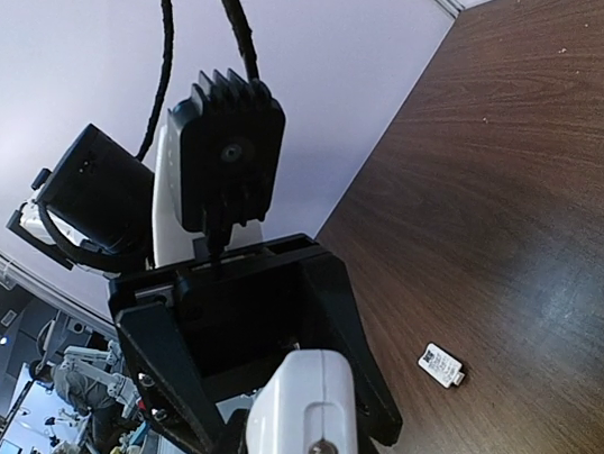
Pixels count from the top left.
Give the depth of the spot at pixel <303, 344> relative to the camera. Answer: Around 16.9 cm.
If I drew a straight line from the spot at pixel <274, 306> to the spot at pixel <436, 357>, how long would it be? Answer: That's roughly 22.7 cm.
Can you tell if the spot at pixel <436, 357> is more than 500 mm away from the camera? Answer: No.
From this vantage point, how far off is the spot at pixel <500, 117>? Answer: It's roughly 41.8 cm from the lens.
